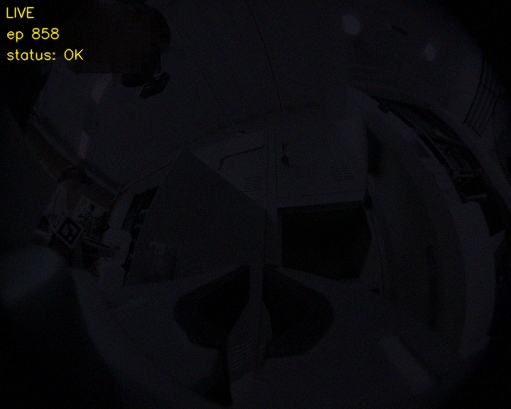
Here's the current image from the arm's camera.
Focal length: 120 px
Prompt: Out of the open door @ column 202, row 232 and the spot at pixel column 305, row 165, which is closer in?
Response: The open door @ column 202, row 232

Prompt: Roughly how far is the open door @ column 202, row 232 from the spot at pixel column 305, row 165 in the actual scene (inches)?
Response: About 14.4 in

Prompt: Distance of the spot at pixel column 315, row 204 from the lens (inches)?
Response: About 12.0 in

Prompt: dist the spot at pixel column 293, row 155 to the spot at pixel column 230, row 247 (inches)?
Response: About 14.9 in

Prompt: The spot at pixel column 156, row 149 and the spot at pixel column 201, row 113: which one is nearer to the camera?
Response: The spot at pixel column 201, row 113

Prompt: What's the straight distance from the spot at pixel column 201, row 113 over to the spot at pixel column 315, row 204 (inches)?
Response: About 73.9 in

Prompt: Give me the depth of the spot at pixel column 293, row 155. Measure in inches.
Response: About 16.2 in

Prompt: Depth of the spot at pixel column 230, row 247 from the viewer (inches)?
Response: About 8.1 in

